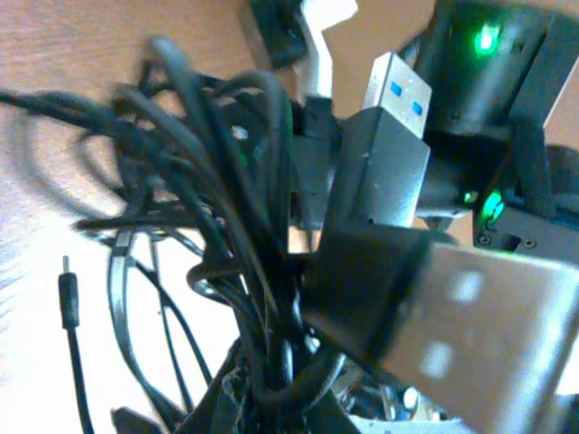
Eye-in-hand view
As seen in the photo, which lies farther from the camera: the spot at pixel (299, 19) or the small jack plug located at (68, 289)?
the small jack plug located at (68, 289)
As seen in the photo, which lies farther from the camera: the spot at pixel (1, 347) or the spot at pixel (197, 318)?
the spot at pixel (197, 318)
As seen in the photo, which lies farther from the camera: the spot at pixel (30, 264) or the spot at pixel (83, 183)?
the spot at pixel (83, 183)
As seen in the photo, which lies farther from the camera: the spot at pixel (214, 329) or the spot at pixel (3, 405)?
the spot at pixel (214, 329)
Distance of the spot at pixel (214, 329) relative to the small jack plug located at (68, 289)? A rough figure will do. Write numbers in words.
twenty-two centimetres
